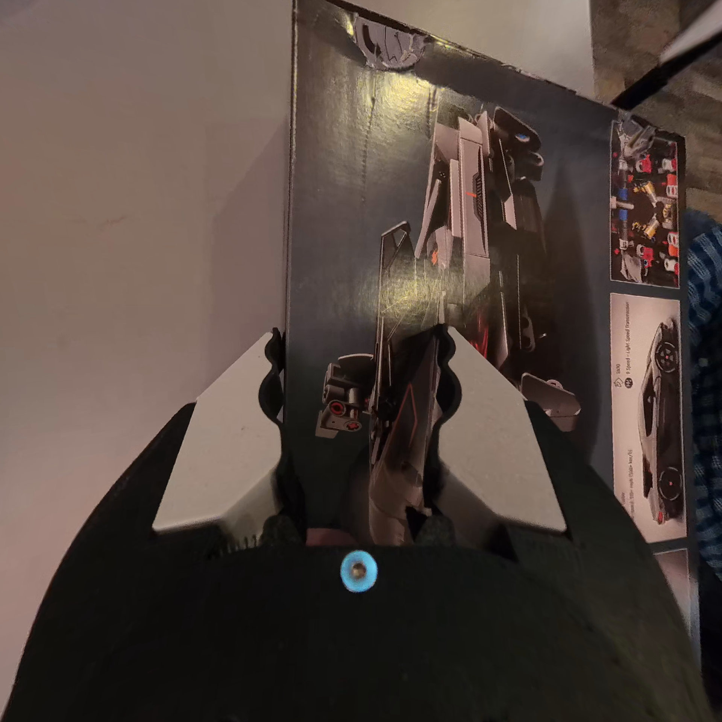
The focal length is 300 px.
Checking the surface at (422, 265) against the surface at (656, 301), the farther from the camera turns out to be the surface at (656, 301).
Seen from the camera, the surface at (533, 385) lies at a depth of 16 centimeters.
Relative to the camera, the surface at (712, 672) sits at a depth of 40 centimeters.
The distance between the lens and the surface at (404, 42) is 14 centimeters.
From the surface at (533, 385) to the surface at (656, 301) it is 11 centimeters.
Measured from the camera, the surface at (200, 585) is 5 centimeters away.
